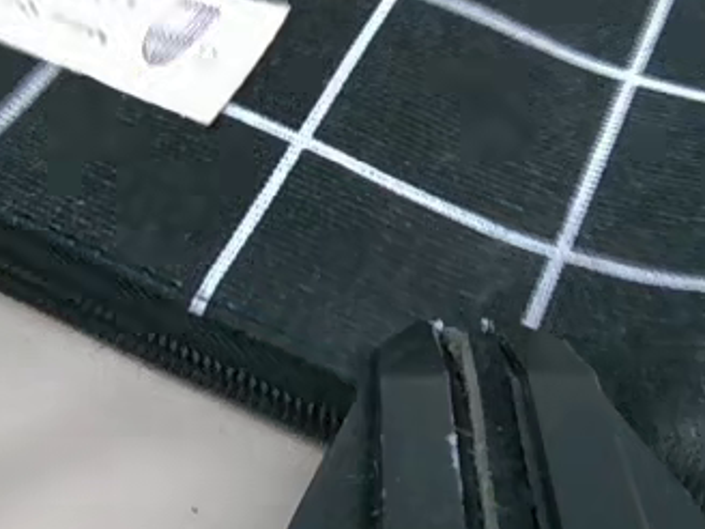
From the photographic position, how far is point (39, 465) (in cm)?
11.3

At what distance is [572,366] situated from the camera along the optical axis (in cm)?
8.3

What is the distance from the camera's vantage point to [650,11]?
0.133 metres

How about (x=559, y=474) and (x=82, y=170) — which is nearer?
(x=559, y=474)

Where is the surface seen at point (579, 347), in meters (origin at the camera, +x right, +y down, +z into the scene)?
(0.027, 0.010, 0.101)

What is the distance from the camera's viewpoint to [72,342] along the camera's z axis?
4.88 inches

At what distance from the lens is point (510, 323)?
0.336 feet

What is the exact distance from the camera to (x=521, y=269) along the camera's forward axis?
10.7 cm

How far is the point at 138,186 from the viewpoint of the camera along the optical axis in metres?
0.112

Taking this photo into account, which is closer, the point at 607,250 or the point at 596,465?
the point at 596,465

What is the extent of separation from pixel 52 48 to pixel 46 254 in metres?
0.035

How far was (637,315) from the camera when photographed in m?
0.103

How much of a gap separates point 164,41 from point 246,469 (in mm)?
64

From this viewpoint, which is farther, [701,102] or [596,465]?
[701,102]

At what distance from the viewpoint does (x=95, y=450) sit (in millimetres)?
114

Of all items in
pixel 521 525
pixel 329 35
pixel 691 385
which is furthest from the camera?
pixel 329 35

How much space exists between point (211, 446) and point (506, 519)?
58 mm

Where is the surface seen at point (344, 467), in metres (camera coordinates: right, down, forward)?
(-0.001, 0.017, 0.069)

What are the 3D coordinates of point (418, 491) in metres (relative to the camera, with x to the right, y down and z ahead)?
(0.005, 0.017, 0.064)

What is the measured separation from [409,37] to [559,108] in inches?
1.00

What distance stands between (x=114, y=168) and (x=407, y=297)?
4.3cm

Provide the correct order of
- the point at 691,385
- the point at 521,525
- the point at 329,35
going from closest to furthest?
the point at 521,525 → the point at 691,385 → the point at 329,35
